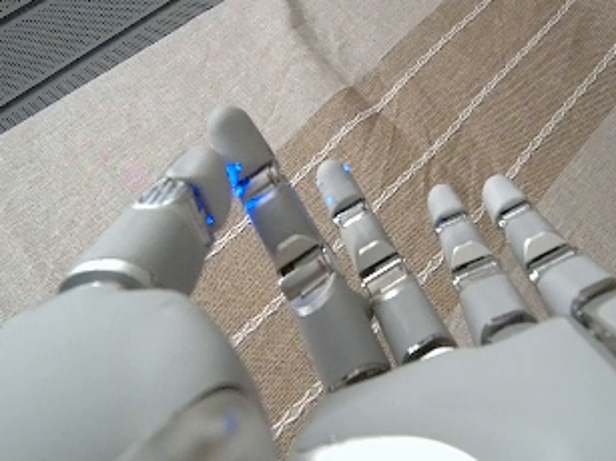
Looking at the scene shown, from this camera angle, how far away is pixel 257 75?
0.709m

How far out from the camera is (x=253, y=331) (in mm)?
562

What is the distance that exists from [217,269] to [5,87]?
115.2 cm

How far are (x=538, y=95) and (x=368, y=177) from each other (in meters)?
0.300

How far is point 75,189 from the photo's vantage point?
2.180 feet

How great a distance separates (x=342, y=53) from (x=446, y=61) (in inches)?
6.57

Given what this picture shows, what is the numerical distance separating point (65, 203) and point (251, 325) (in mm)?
304

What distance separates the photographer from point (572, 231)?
1.837 feet

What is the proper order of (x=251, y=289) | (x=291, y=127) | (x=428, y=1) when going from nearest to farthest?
(x=251, y=289)
(x=291, y=127)
(x=428, y=1)

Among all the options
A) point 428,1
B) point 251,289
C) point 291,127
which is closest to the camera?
point 251,289

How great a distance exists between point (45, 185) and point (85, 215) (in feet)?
0.246

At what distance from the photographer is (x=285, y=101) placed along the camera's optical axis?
2.235 feet

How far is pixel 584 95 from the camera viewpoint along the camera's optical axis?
0.636m

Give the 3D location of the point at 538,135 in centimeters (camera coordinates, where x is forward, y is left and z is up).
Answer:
(62.1, -34.4, 13.1)

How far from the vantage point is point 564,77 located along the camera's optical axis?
652mm

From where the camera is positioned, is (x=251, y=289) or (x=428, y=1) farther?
(x=428, y=1)

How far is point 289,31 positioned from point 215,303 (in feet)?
1.341

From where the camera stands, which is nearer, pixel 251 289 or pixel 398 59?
pixel 251 289

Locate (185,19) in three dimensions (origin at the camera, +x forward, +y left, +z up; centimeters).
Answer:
(159.7, 39.7, 65.6)

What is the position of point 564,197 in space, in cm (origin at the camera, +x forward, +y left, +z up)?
(58.0, -36.2, 4.3)

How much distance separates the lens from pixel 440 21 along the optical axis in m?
0.720

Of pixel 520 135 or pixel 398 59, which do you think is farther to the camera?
pixel 398 59

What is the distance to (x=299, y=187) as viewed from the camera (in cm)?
62.8
